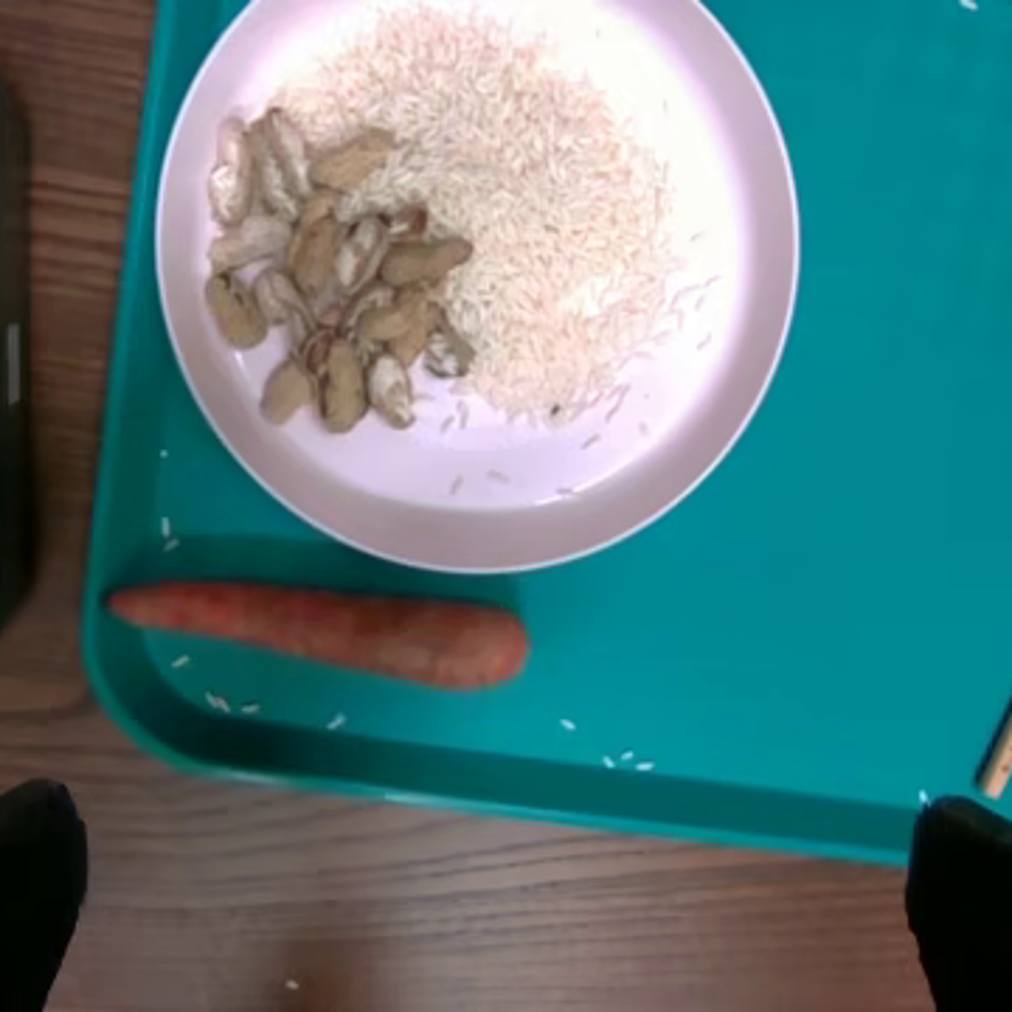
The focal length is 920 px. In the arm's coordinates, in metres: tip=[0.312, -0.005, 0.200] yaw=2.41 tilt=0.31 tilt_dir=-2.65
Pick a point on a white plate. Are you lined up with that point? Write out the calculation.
White plate: at (493, 496)
Where the gripper would land: (429, 511)
Offset right in the picture ≈ 0.020 m
Offset up in the picture ≈ 0.005 m
Picture right, in the arm's axes = (cos(yaw), sin(yaw)) = (cos(2.41), sin(2.41)) = (-0.744, 0.668)
Picture up, in the arm's axes = (-sin(yaw), cos(yaw)) = (-0.668, -0.744)
Move = offset right × picture right + offset up × picture up = 0.020 × (-0.744, 0.668) + 0.005 × (-0.668, -0.744) = (-0.018, 0.010) m
Goal = tip + move = (0.312, -0.005) + (-0.018, 0.010) = (0.294, 0.005) m
Distance to move = √((-0.018)² + 0.010²) = 0.021 m
Lined up (within 0.02 m)? 0.021 ≥ 0.02, so no
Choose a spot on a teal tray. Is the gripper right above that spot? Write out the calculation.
Teal tray: at (782, 647)
Where the gripper would land: (429, 511)
Offset right in the picture ≈ 0.123 m
Offset up in the picture ≈ -0.050 m
Picture right, in the arm's axes = (cos(yaw), sin(yaw)) = (cos(2.41), sin(2.41)) = (-0.744, 0.668)
Picture up, in the arm's axes = (-sin(yaw), cos(yaw)) = (-0.668, -0.744)
Move = offset right × picture right + offset up × picture up = 0.123 × (-0.744, 0.668) + (-0.050) × (-0.668, -0.744) = (-0.058, 0.119) m
Goal = tip + move = (0.312, -0.005) + (-0.058, 0.119) = (0.254, 0.114) m
Distance to move = √((-0.058)² + 0.119²) = 0.132 m
Lined up (within 0.02 m)? 0.132 ≥ 0.02, so no
